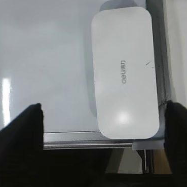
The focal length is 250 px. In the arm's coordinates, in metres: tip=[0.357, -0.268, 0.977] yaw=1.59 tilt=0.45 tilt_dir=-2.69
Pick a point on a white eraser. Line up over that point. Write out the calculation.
White eraser: at (125, 81)
Going straight down, the gripper lands at: (125, 89)
Offset right in the picture ≈ 0.000 m
Offset up in the picture ≈ 0.009 m
Picture right, in the arm's axes = (cos(yaw), sin(yaw)) = (cos(1.59), sin(1.59)) = (-0.019, 1.000)
Picture up, in the arm's axes = (-sin(yaw), cos(yaw)) = (-1.000, -0.019)
Move = offset right × picture right + offset up × picture up = 0.000 × (-0.019, 1.000) + 0.009 × (-1.000, -0.019) = (-0.009, 0.000) m
Goal = tip + move = (0.357, -0.268) + (-0.009, 0.000) = (0.348, -0.268) m
Length of the move = √((-0.009)² + 0.000²) = 0.009 m
Already lined up (within 0.02 m)? 0.009 < 0.02, so yes
